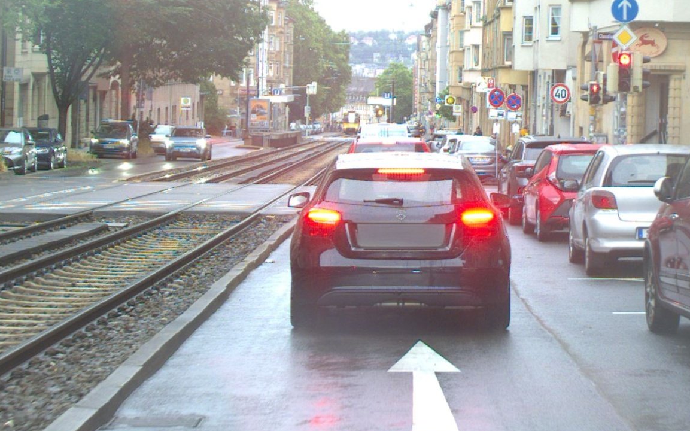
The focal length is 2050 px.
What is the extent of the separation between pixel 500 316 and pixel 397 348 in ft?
3.03

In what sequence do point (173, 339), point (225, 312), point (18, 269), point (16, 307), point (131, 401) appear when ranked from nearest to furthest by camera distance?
point (131, 401)
point (173, 339)
point (225, 312)
point (16, 307)
point (18, 269)

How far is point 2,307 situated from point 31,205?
18.2 meters

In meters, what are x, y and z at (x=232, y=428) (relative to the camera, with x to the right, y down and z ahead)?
(-0.61, 1.15, 11.20)

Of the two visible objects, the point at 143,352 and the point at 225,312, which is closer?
the point at 143,352

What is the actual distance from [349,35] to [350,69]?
0.85 ft

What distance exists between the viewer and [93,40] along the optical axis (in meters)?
79.0

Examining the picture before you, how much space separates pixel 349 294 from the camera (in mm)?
15624

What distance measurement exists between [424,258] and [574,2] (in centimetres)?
6363

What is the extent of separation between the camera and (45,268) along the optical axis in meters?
22.8

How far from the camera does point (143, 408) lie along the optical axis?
38.9 ft

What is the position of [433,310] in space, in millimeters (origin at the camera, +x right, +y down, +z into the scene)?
(682, 731, 15847)

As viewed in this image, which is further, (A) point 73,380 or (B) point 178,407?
(A) point 73,380

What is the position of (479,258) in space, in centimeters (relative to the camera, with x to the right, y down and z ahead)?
(103, 33, 1572)

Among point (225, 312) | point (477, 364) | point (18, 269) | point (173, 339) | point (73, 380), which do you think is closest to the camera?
point (73, 380)

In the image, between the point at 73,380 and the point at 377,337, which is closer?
the point at 73,380

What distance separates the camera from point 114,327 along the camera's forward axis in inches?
655

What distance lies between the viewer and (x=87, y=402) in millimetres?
11539

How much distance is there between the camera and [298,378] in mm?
13382

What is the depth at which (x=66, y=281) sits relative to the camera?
22.5m

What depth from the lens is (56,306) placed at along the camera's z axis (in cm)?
1967

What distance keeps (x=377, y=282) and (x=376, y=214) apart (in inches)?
21.2

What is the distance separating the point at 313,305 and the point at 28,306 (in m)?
4.72
